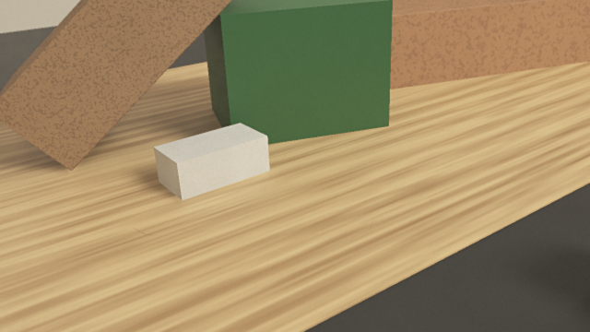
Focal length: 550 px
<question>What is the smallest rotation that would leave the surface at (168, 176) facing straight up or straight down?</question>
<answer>90°</answer>
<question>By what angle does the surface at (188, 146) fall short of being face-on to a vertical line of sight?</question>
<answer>0°</answer>
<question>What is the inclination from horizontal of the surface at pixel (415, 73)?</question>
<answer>90°</answer>
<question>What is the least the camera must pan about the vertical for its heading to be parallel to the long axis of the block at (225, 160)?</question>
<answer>55°</answer>
